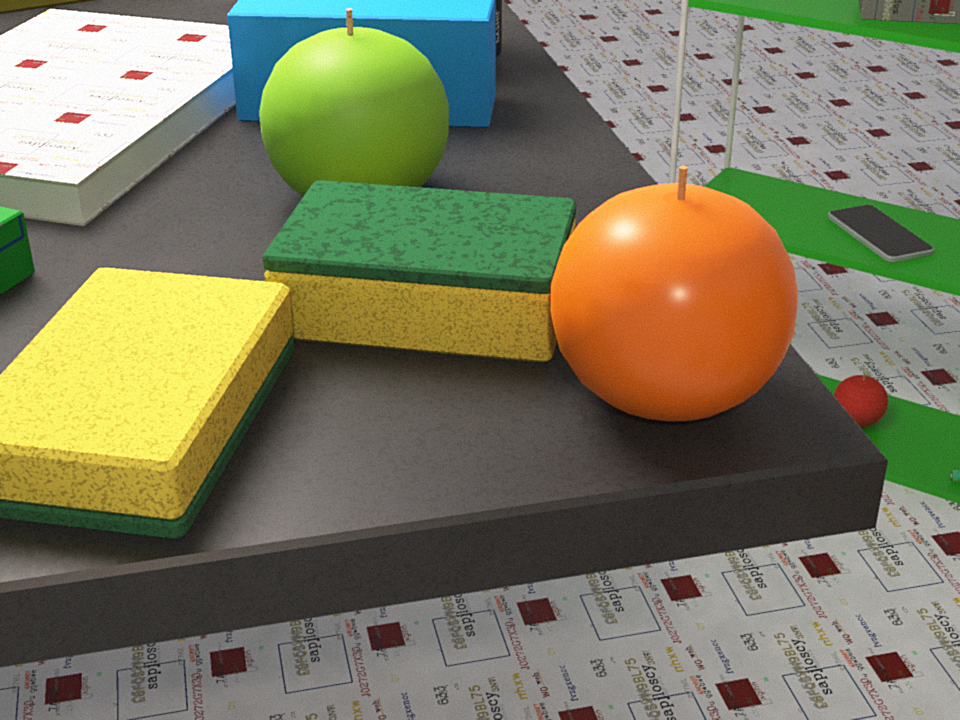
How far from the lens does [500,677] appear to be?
58.19 inches

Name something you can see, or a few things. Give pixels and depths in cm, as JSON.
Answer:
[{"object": "book", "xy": [101, 106], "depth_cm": 61.9}]

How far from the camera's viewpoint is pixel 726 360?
1.302 feet

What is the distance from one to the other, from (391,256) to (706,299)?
118 millimetres

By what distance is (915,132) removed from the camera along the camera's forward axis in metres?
2.783

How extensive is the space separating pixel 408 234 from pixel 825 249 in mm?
1299

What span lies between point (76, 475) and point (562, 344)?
14.8 centimetres

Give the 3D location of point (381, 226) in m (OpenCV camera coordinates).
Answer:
(-0.034, -0.047, 0.480)

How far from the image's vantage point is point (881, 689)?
1.460m

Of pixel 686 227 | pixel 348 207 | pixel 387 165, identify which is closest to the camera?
pixel 686 227

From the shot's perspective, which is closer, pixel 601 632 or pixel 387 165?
pixel 387 165

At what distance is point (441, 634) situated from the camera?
1536 mm

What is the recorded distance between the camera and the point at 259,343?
433mm

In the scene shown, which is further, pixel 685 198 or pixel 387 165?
pixel 387 165

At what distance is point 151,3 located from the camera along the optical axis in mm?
814

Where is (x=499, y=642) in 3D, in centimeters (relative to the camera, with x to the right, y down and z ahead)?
(2.2, 31.4, 152.4)

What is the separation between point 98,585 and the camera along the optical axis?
0.375m
